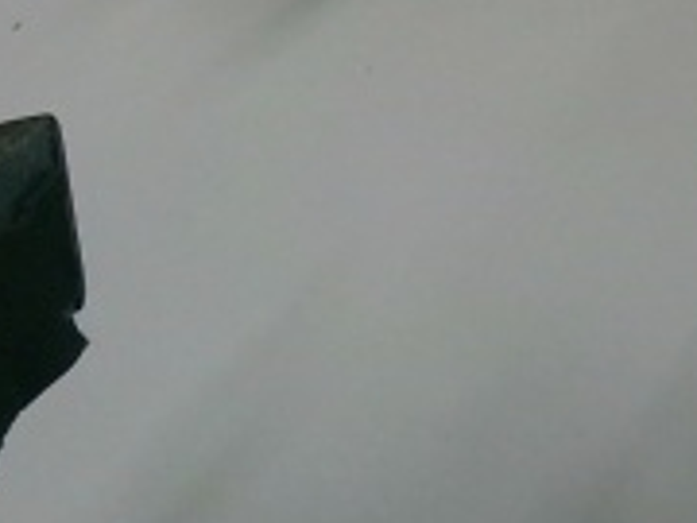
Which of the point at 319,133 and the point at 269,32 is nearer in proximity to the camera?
the point at 319,133

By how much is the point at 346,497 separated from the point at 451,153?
0.299ft

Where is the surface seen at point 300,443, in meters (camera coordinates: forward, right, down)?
(0.164, -0.009, 0.034)

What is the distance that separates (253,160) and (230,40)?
0.062m

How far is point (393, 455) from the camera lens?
0.158m

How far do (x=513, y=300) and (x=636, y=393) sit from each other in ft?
0.105

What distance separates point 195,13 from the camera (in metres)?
0.284

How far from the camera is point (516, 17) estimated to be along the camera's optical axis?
240 millimetres

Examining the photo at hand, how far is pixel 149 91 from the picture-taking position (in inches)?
10.14

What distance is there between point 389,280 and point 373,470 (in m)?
0.045

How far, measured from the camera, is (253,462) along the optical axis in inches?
6.45

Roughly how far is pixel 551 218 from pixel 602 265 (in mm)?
17

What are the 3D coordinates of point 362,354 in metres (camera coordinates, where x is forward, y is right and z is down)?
(0.174, 0.003, 0.019)

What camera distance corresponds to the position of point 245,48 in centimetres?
26.2

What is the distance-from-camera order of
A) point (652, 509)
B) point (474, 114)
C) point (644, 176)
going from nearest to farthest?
1. point (652, 509)
2. point (644, 176)
3. point (474, 114)

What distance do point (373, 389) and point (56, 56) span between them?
0.599ft

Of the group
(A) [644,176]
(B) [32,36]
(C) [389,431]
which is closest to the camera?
(C) [389,431]

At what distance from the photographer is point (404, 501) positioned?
0.151 meters

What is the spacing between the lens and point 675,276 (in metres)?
0.168

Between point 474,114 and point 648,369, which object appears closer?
point 648,369

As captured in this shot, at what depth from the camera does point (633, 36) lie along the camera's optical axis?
22.3cm

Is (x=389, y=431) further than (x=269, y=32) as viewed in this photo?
No

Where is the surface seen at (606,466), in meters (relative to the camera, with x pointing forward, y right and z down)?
(0.146, 0.045, 0.035)
